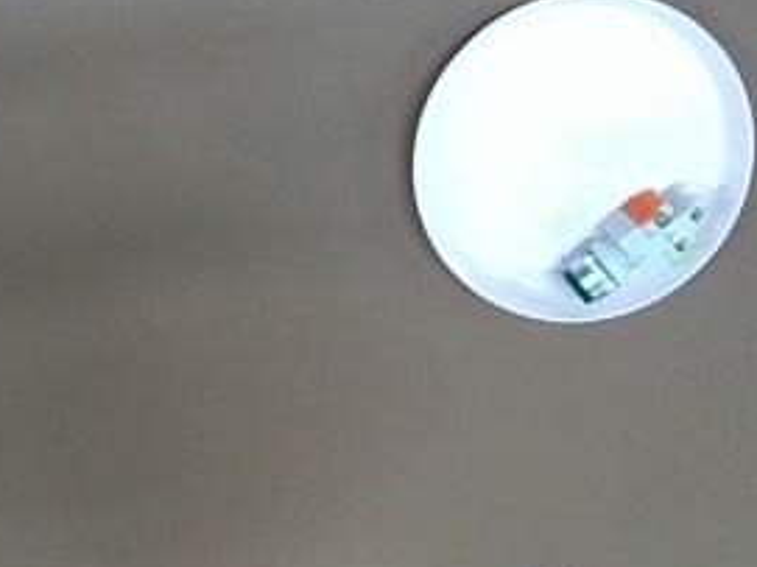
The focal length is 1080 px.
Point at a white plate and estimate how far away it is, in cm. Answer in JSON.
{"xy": [590, 96], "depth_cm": 58.9}
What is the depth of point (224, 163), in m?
0.604
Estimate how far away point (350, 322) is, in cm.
62.9
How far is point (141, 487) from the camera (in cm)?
65.9
